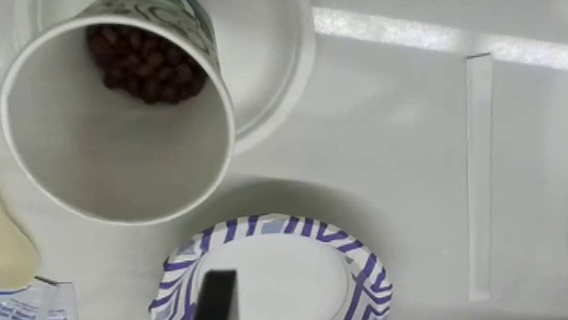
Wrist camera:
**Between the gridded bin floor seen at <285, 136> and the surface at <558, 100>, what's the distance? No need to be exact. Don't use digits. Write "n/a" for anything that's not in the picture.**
n/a

